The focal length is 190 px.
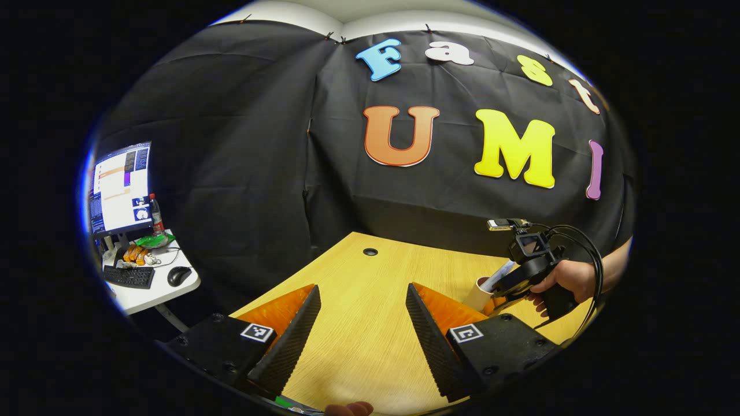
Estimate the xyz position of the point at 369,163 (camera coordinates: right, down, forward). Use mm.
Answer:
(-2, -210, 696)

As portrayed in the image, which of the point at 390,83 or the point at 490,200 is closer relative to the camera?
the point at 490,200

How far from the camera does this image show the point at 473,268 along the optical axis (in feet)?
1.684

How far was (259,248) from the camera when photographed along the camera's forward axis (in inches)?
23.47

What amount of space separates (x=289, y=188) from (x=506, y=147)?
2.804ft

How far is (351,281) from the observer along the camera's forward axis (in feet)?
1.404

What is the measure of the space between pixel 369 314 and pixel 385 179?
20.76 inches

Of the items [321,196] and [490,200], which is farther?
[321,196]

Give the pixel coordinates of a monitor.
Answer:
(120, 188)

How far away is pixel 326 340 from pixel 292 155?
0.689 m

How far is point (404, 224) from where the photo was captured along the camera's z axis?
2.234ft

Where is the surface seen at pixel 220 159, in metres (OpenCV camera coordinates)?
(-0.506, -0.198, 0.444)

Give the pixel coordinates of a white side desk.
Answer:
(153, 292)

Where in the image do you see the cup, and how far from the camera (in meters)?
(478,293), 0.288 meters

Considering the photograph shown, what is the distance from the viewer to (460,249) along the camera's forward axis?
2.057ft

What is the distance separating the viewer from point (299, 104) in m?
0.613

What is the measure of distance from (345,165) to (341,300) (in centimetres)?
54.9

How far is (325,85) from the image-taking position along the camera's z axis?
641 millimetres

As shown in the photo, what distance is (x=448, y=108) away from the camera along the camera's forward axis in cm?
57.2
